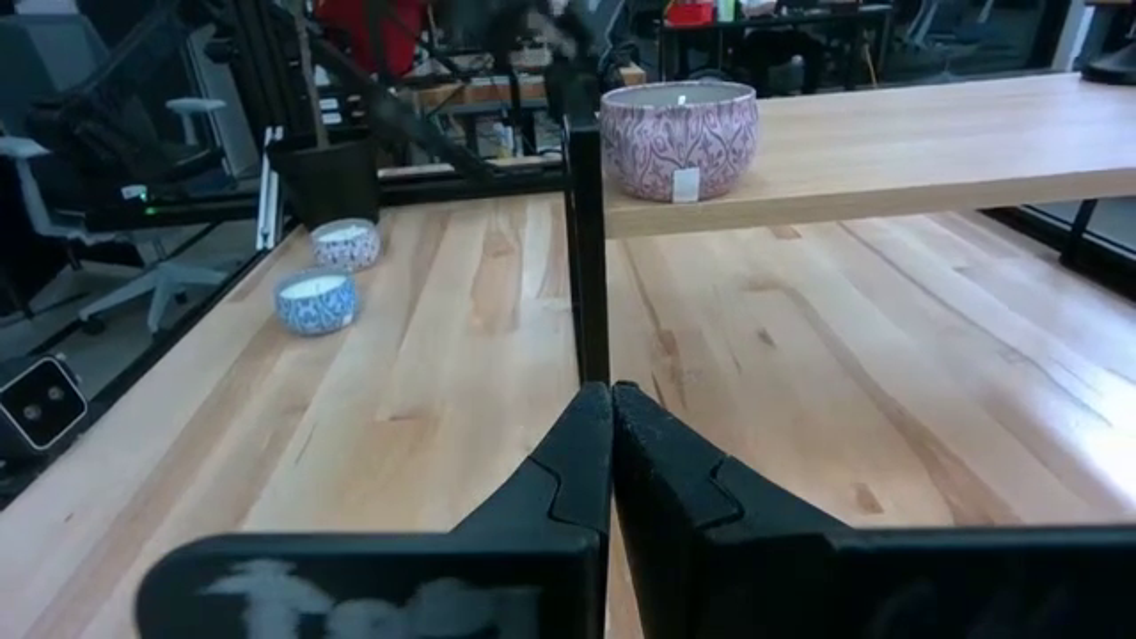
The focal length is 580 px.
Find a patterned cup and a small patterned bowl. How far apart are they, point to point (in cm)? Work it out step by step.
Patterned cup: pixel (677, 125), depth ≈ 20.1 cm
Small patterned bowl: pixel (316, 300), depth ≈ 44.0 cm
Difference in the image plane ≈ 23.4 cm
Depth difference = 44.0 - 20.1 = 23.9 cm
Straight-line distance = √(difference in the image plane² + depth difference²) = √(23.4² + 23.9²) = 33.4 cm
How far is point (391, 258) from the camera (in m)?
0.574
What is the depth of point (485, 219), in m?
0.651
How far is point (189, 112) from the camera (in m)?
2.335
